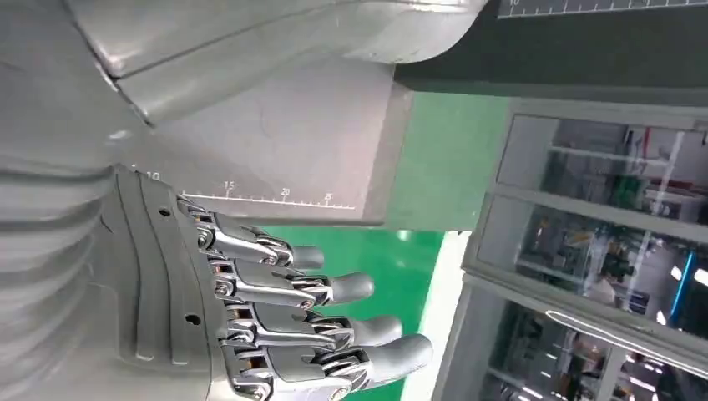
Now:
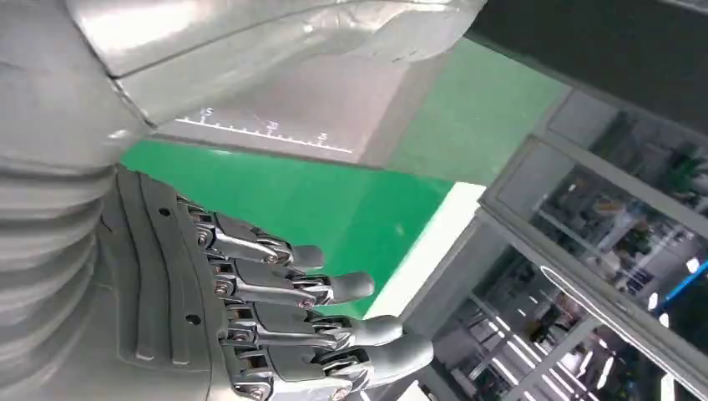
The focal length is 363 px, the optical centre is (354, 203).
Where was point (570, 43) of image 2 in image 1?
[508, 62]
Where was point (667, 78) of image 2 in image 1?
[590, 61]
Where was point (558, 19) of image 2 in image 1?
[492, 50]
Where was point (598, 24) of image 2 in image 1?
[523, 44]
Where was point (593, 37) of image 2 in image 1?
[523, 53]
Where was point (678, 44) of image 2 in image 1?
[586, 38]
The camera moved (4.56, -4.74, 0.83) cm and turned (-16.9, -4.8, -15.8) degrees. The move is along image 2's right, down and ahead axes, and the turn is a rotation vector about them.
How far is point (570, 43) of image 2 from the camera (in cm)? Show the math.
Match in image 1: (508, 62)
Lens distortion: small
With the camera's turn undone = (508, 62) rotated by (16.9, 4.8, 15.8) degrees = (632, -24)
Disparity in y = -24 - 43 = -67 px
Pixels from centre = -24 - 203 = -227 px
Depth = (focal length × move down - pixels from centre × move ahead) / disparity = (363 × (-4.74) - (-227) × 0.83) / (-67) = (-1720.62 - (-188.41)) / (-67) = -1532.21 / (-67) = 22.9 cm
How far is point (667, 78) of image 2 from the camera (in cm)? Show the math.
Match in image 1: (590, 61)
Lens distortion: small
With the camera's turn undone = (590, 61) rotated by (16.9, 4.8, 15.8) degrees = (733, 0)
Disparity in y = 0 - 78 = -78 px
Pixels from centre = 0 - 203 = -203 px
Depth = (focal length × move down - pixels from centre × move ahead) / disparity = (363 × (-4.74) - (-203) × 0.83) / (-78) = (-1720.62 - (-168.49)) / (-78) = -1552.13 / (-78) = 19.9 cm
